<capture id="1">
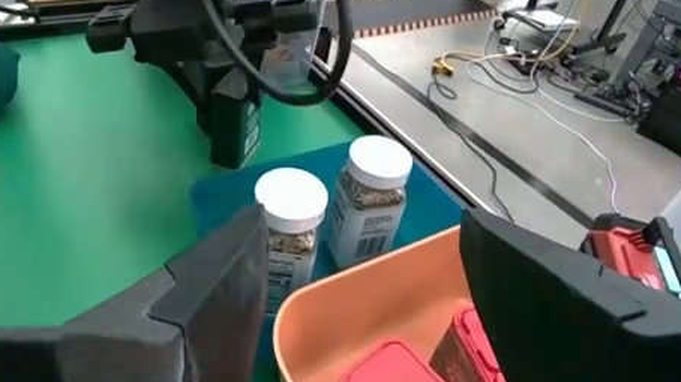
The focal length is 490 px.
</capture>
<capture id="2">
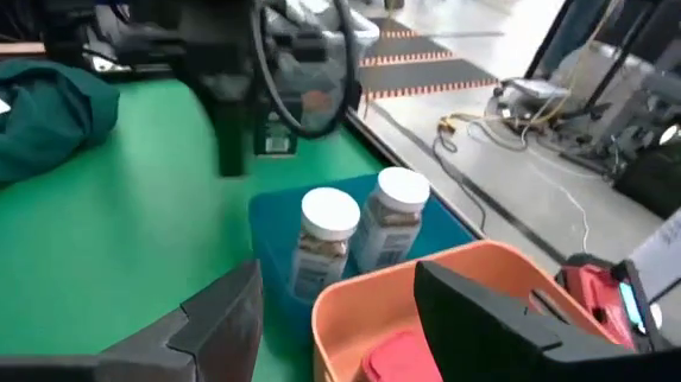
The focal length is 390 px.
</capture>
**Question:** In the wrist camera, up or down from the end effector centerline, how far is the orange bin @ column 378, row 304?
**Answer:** Down: 12.6 cm

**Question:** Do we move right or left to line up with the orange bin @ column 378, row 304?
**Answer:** Right

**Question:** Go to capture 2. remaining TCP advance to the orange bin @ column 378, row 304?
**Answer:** 16.9 cm

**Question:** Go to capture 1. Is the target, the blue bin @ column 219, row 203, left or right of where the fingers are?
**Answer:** Left

